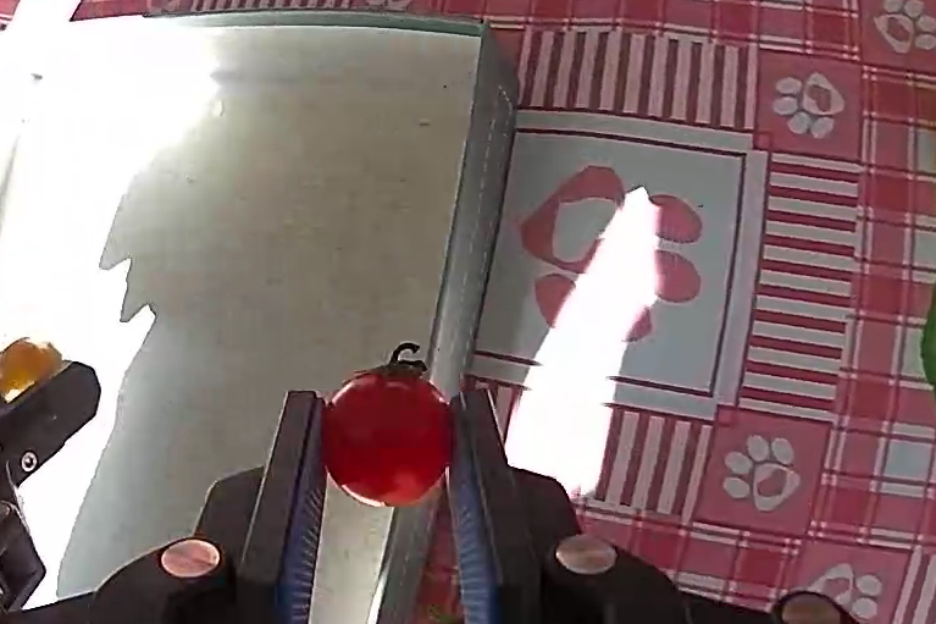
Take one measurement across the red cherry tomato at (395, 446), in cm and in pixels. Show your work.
Actual span ≈ 2.2 cm
Opposite edges: (351, 377), (426, 495)
Span in the image = √((426 - 351)² + (495 - 377)²) = 140 px
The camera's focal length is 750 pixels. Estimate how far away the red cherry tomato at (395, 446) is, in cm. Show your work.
Depth = focal length × actual span / span in the image = 750 × 2.2 / 140 = 11.8 cm
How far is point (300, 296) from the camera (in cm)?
21.3
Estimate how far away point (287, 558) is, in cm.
7.9
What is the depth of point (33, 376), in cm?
19.4
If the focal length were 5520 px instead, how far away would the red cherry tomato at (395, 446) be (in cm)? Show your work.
Depth = focal length × actual span / span in the image = 5520 × 2.2 / 140 = 86.7 cm
